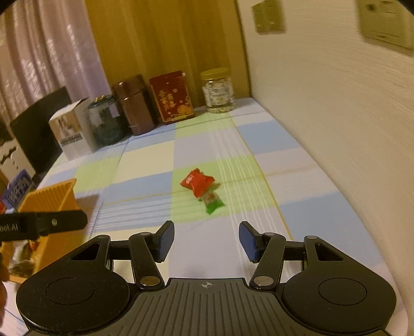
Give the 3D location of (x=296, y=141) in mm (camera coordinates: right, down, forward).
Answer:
(213, -88, 411)

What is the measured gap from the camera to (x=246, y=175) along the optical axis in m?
0.361

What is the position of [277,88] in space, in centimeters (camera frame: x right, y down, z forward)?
(18.7, -23.6, 44.0)

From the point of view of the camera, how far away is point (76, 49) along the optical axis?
1025mm

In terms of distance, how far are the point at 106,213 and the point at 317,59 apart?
0.496 m

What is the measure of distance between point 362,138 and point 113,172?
0.547 meters

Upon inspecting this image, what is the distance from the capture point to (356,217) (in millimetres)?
232

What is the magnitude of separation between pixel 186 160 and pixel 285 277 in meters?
0.328

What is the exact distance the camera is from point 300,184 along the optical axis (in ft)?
1.032

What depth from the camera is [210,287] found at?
0.055 metres

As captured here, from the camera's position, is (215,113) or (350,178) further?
(215,113)

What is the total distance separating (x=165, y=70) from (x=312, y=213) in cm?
61.9

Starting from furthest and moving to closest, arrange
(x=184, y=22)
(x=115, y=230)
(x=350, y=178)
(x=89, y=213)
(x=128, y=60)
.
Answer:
(x=128, y=60) → (x=184, y=22) → (x=89, y=213) → (x=115, y=230) → (x=350, y=178)

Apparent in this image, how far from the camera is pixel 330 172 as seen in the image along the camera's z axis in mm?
305

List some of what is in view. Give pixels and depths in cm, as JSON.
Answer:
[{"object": "red snack packet", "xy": [197, 181], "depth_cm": 34.2}, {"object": "smaller green-wrapped candy", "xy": [212, 201], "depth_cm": 31.4}, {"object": "gold tray", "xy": [49, 207], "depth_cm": 39.1}]

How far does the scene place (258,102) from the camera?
0.638 m

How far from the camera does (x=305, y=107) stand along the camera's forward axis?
33.8 cm

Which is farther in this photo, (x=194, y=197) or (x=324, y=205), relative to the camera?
(x=194, y=197)
